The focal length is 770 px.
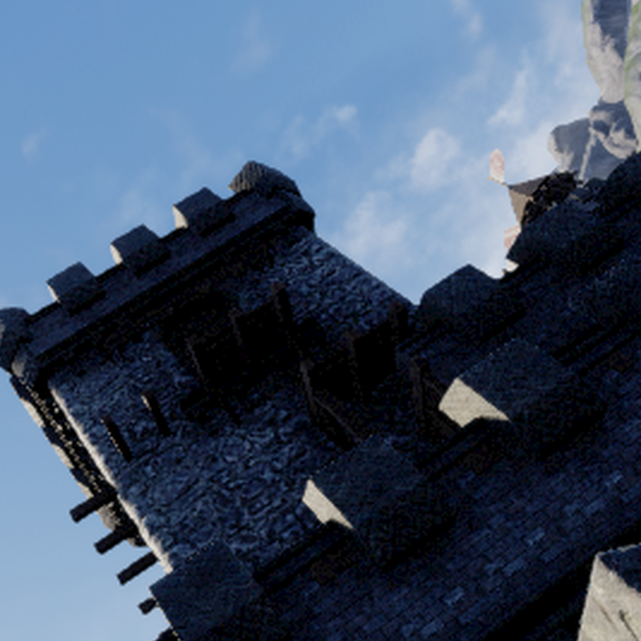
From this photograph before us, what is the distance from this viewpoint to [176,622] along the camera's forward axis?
34.3 ft

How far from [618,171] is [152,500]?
46.4 ft

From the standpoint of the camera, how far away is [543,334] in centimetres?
1786

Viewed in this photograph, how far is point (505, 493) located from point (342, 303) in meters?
11.7

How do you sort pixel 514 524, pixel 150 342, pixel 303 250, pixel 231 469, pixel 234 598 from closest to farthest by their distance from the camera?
pixel 234 598, pixel 514 524, pixel 231 469, pixel 150 342, pixel 303 250

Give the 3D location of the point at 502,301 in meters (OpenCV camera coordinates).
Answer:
(3.92, -0.32, 18.21)

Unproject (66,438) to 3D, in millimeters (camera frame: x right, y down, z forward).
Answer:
(-8593, 3968, 24486)

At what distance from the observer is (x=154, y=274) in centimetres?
2474

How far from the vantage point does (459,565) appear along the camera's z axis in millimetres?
11160

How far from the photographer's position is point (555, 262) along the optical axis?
19.4 m

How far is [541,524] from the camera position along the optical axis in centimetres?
1147

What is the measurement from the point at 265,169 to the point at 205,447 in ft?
36.5

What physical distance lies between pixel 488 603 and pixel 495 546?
2.99 ft

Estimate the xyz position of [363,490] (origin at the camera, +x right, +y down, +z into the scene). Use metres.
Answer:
(0.59, 2.63, 11.67)

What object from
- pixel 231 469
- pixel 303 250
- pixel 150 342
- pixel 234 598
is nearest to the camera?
pixel 234 598

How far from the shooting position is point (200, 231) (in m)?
25.5

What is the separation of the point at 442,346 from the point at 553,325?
2380mm

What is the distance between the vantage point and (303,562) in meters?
11.4

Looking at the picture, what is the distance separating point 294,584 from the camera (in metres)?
11.2

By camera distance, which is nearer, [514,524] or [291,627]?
[291,627]

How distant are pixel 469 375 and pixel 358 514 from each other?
3.13 metres

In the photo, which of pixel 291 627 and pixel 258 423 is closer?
pixel 291 627

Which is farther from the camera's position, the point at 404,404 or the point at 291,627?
the point at 404,404
